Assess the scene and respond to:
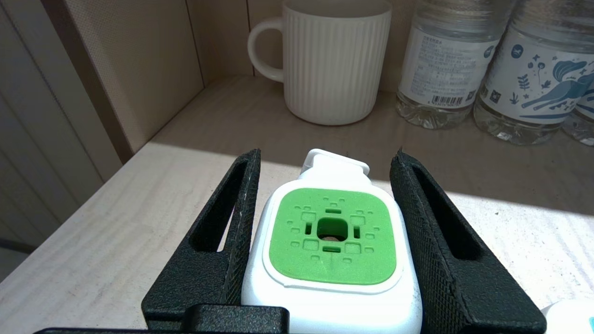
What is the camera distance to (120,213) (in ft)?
0.664

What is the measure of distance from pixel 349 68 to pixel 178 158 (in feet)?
0.508

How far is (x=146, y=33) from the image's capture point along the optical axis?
0.800 feet

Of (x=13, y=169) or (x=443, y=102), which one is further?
(x=13, y=169)

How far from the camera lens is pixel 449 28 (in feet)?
0.738

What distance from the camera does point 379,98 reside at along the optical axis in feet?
1.057

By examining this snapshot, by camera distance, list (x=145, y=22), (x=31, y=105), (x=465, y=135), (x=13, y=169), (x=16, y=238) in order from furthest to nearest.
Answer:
(x=16, y=238) → (x=13, y=169) → (x=31, y=105) → (x=465, y=135) → (x=145, y=22)

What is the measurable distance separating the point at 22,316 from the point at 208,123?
18.5 centimetres

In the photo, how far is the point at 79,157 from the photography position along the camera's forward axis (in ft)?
2.017

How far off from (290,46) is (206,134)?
104 mm

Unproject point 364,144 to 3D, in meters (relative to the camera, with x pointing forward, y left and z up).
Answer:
(0.262, -0.058, 0.019)

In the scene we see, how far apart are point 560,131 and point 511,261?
17.7cm

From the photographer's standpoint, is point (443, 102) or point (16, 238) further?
point (16, 238)

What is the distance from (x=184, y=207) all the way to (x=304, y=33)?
0.517 feet

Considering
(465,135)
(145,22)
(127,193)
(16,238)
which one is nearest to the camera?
(127,193)

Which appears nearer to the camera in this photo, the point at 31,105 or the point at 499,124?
the point at 499,124

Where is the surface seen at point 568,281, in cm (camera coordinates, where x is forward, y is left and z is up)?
(16.6, -15.0, -6.3)

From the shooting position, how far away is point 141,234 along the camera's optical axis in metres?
0.190

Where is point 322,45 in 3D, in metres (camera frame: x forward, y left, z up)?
(0.239, -0.020, 0.094)

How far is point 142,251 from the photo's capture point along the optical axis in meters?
0.181

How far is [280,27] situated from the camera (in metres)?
0.266

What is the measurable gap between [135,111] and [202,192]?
0.091 m

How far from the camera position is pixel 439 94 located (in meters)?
0.253
